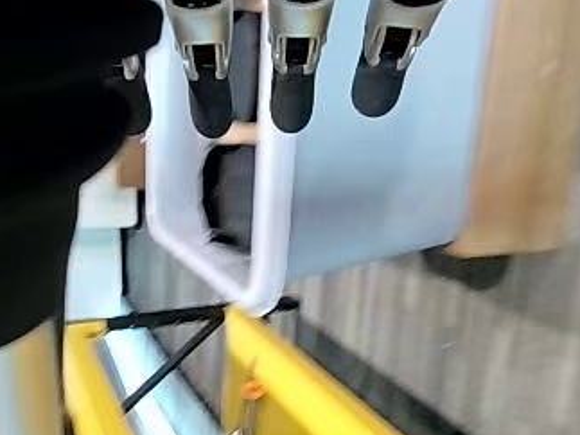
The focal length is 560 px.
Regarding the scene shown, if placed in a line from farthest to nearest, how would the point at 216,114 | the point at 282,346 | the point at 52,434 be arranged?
1. the point at 282,346
2. the point at 216,114
3. the point at 52,434

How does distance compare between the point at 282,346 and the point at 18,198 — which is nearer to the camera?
the point at 18,198

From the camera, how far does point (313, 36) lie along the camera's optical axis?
0.473 feet

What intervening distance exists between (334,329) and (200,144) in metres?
0.485

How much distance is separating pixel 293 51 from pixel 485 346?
724 millimetres

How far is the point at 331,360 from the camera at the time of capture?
44.79 inches

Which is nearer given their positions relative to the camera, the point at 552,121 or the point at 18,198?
the point at 18,198

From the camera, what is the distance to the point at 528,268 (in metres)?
0.713

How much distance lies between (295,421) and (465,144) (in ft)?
1.898

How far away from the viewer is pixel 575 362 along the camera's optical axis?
2.206 feet

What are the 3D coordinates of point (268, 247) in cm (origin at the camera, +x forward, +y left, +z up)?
(49.3, 1.9, -2.6)

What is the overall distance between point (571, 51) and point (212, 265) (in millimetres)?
446

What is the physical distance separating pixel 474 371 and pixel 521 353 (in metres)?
0.092

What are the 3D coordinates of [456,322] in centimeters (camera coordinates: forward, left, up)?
(82.7, -24.0, -15.2)

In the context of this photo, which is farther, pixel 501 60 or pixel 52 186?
pixel 501 60

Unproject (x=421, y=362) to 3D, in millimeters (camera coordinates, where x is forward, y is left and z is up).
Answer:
(900, -206, -228)

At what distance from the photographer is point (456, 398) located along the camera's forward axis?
0.842 meters

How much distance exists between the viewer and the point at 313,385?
892mm

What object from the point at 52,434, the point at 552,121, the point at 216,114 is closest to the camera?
the point at 52,434

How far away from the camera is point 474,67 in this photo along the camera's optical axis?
1.861 ft

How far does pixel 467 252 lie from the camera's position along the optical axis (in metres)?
0.631

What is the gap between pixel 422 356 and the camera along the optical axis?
2.949ft

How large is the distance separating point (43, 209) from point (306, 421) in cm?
92.2
